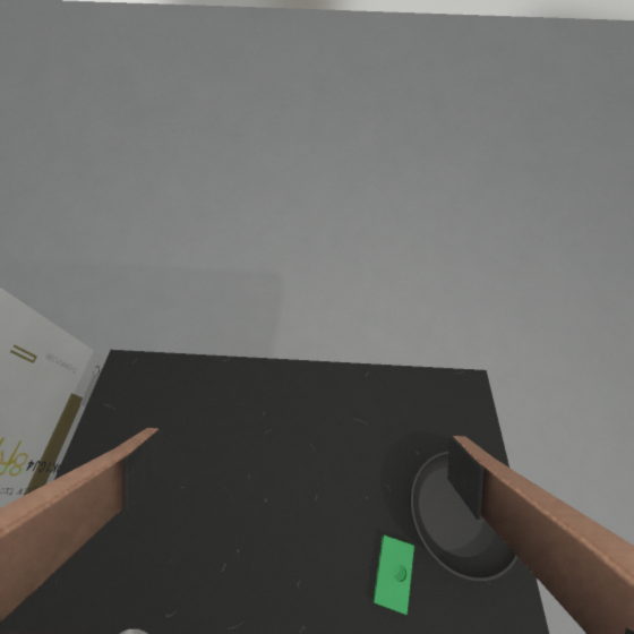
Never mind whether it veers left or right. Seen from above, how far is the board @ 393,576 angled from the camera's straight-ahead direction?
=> 15 deg
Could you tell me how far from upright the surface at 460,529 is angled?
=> 90 deg
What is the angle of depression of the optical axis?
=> 59 deg
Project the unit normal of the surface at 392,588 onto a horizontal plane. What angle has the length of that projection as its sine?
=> 0 deg
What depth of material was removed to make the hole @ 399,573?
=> 0.6 centimeters
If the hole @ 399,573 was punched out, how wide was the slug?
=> 1.6 centimeters
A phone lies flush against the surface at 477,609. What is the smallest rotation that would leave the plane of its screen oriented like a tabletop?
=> 0 deg
